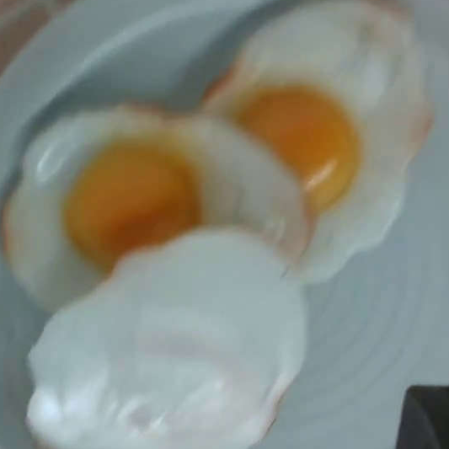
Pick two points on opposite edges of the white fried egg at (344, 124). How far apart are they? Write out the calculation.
Real size: about 6.8 cm
Edge pixels: (281, 16), (397, 216)
Size in pixels = sqrt((397 - 281)^2 + (216 - 16)^2) = 231 px
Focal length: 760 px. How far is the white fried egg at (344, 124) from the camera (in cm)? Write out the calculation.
Depth = focal length * real size / size in pixels = 760 * 6.8 / 231 = 22.4 cm
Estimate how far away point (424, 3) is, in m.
0.233
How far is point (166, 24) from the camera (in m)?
0.228
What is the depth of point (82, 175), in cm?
21.6
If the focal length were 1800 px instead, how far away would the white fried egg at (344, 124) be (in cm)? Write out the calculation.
Depth = focal length * real size / size in pixels = 1800 * 6.8 / 231 = 53.0 cm
